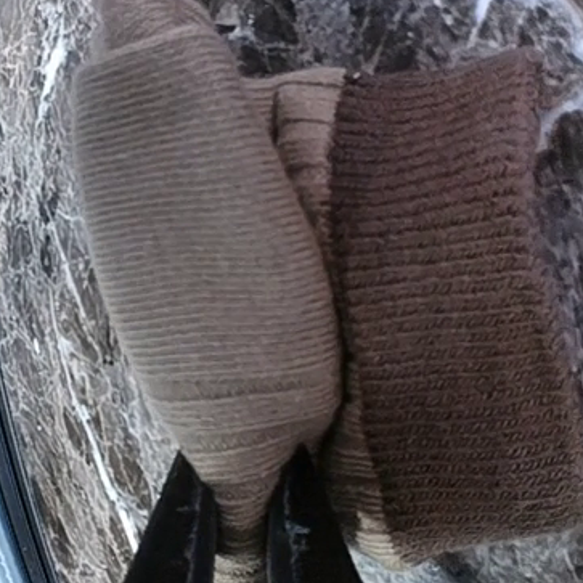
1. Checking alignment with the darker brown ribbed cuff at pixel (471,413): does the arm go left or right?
right
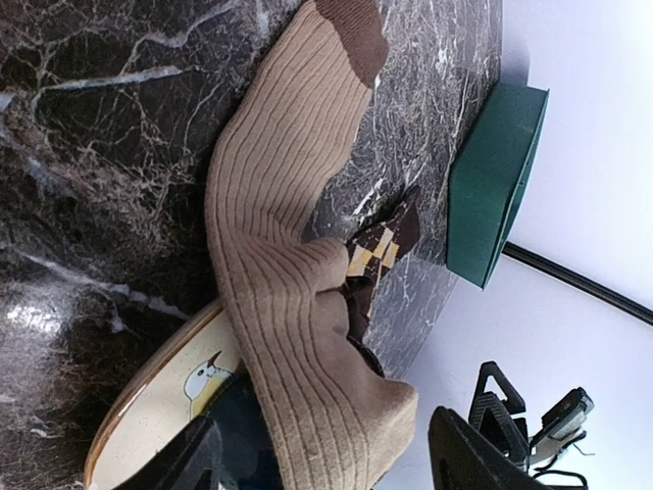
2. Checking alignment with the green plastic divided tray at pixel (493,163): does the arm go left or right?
right
